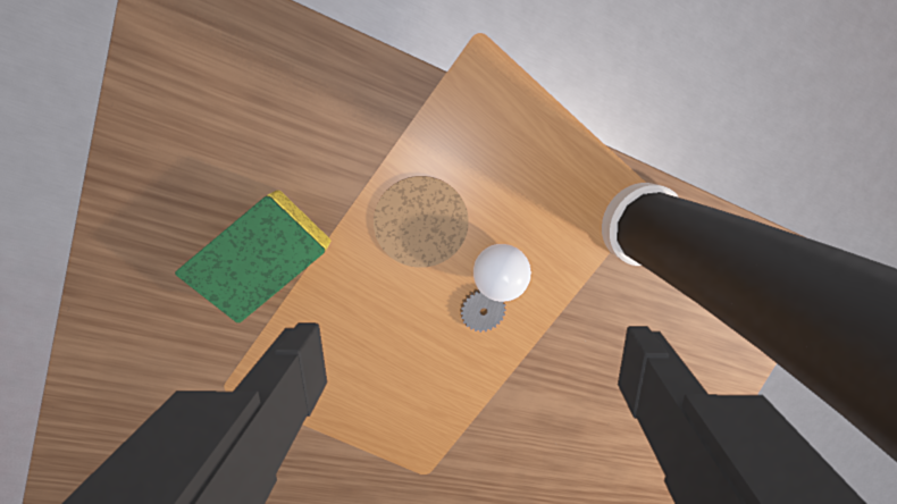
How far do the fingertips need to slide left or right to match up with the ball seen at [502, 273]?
Looks like 2.4 centimeters to the right.
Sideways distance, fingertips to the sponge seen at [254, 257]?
18.8 centimeters to the left.
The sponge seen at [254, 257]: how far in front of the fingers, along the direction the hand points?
Something like 18.6 centimeters.
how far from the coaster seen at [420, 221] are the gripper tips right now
About 25.0 centimeters straight-line.
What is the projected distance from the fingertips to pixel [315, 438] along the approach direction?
Roughly 21.0 centimeters.
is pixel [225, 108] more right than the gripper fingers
Nope.
